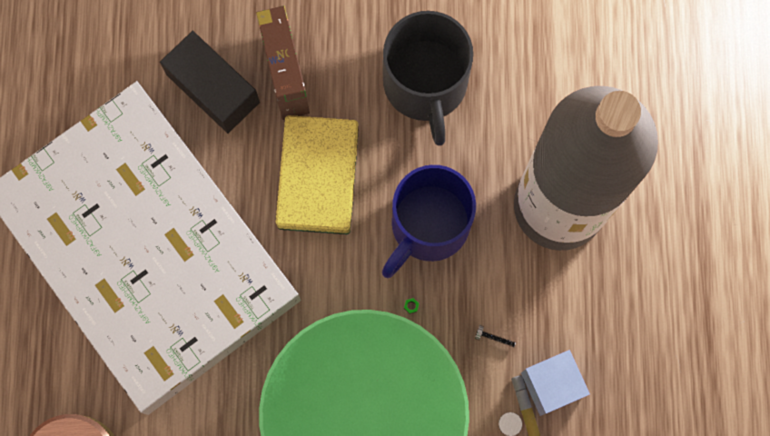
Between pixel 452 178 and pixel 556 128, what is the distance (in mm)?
200

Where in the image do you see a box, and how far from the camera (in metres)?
(142, 248), 1.157 metres

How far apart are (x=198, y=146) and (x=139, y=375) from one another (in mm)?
230

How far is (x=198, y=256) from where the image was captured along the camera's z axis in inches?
45.50

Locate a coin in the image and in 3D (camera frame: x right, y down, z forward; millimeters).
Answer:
(510, 424), at (115, 190, 1163)

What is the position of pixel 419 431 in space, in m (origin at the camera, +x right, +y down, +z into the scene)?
(0.032, 0.195, 1.155)

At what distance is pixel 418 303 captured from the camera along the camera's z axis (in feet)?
3.874

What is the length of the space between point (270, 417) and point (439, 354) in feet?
0.524

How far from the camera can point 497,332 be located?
118.2 cm

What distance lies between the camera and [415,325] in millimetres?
1118

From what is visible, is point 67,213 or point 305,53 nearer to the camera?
point 67,213

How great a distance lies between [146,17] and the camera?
1245mm

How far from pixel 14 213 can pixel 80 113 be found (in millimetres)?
123

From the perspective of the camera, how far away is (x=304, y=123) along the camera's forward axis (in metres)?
1.198

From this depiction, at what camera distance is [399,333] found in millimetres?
1145

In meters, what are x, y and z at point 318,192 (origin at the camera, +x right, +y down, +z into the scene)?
(-0.062, -0.024, 1.185)

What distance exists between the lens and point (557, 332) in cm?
118.3

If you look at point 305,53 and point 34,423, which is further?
point 305,53
